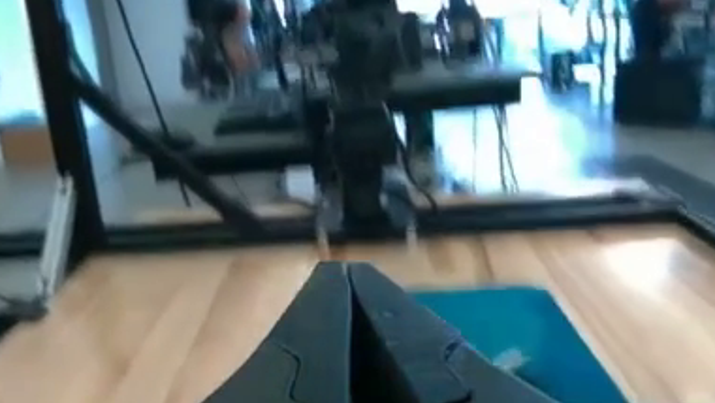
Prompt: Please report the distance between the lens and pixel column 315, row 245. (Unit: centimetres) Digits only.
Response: 75.9

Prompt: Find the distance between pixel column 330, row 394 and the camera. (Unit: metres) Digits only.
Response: 0.062

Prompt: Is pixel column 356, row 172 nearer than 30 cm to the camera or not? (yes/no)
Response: no

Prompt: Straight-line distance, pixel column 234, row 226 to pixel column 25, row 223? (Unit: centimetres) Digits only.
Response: 33.6

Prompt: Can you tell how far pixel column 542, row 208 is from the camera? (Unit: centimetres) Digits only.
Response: 79.4

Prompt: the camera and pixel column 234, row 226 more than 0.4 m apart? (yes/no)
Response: yes

